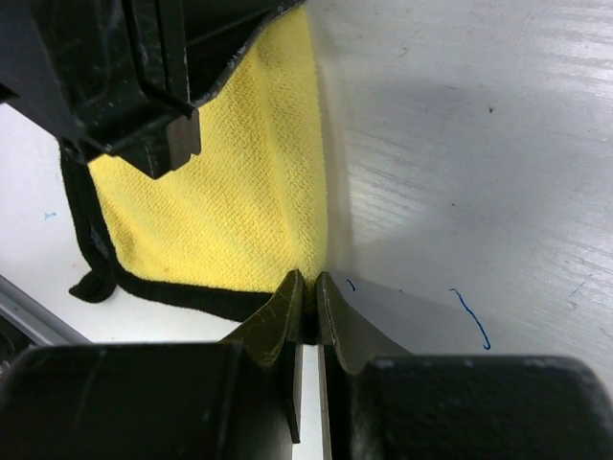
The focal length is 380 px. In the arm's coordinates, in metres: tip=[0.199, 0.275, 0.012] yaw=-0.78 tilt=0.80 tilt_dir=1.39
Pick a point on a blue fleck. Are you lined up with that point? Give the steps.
Blue fleck: at (465, 306)
Spot straight below the gripper: (316, 278)
Gap right in the picture ≈ 0.057 m
Gap up in the picture ≈ 0.000 m
Picture right, in the arm's axes = (cos(yaw), sin(yaw)) = (cos(-0.78), sin(-0.78)) = (0.711, -0.703)
Picture up, in the arm's axes = (-sin(yaw), cos(yaw)) = (0.703, 0.711)
Move = gap right × picture right + gap up × picture up = 0.057 × (0.711, -0.703) + 0.000 × (0.703, 0.711) = (0.041, -0.040) m
Target = tip + move = (0.199, 0.275) + (0.041, -0.040) = (0.240, 0.235) m
Distance to move = √(0.041² + (-0.040)²) = 0.057 m
Lined up (within 0.02 m)? 0.057 ≥ 0.02, so no
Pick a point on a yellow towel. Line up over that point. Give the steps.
Yellow towel: at (237, 219)
Spot straight below the gripper: (316, 278)
Gap right in the picture ≈ -0.031 m
Gap up in the picture ≈ 0.023 m
Picture right, in the arm's axes = (cos(yaw), sin(yaw)) = (cos(-0.78), sin(-0.78)) = (0.711, -0.703)
Picture up, in the arm's axes = (-sin(yaw), cos(yaw)) = (0.703, 0.711)
Move = gap right × picture right + gap up × picture up = -0.031 × (0.711, -0.703) + 0.023 × (0.703, 0.711) = (-0.006, 0.038) m
Target = tip + move = (0.199, 0.275) + (-0.006, 0.038) = (0.193, 0.313) m
Distance to move = √((-0.006)² + 0.038²) = 0.038 m
Lined up already (within 0.02 m)? 0.038 ≥ 0.02, so no
